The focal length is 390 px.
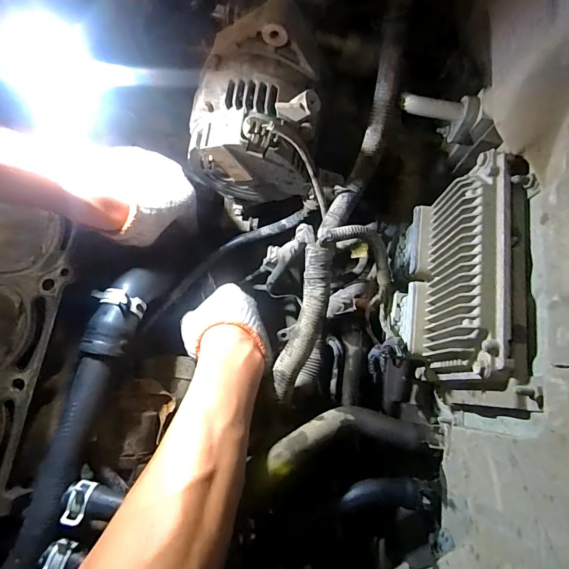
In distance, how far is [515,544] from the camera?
231 millimetres

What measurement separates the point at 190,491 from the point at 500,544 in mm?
200

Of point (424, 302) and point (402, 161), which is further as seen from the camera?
point (402, 161)

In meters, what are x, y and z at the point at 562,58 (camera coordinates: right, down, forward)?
(0.161, -0.131, 0.224)

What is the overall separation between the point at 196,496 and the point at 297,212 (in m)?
0.312

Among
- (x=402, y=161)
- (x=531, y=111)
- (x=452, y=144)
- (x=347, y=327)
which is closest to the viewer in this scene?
(x=531, y=111)

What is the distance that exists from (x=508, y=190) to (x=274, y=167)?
0.648 ft

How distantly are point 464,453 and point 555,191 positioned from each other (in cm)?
19.9

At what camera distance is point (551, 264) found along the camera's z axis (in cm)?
23.4

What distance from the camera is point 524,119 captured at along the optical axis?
257mm

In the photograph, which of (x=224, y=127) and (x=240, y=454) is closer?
(x=240, y=454)

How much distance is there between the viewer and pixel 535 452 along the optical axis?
0.221m

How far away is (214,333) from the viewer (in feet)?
1.251

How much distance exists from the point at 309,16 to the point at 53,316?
421 millimetres

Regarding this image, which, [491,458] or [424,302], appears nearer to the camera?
[491,458]

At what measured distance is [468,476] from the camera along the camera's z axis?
291 mm

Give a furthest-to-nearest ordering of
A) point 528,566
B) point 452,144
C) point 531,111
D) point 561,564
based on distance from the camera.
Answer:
point 452,144
point 531,111
point 528,566
point 561,564

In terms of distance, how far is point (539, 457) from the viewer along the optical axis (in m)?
0.217

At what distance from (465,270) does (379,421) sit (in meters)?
0.168

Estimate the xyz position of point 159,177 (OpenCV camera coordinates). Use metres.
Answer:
(-0.128, -0.109, 0.394)

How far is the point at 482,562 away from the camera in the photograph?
0.259 metres

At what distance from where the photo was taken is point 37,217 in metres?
0.382

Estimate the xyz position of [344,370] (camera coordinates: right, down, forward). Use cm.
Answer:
(9.9, 14.1, 63.2)
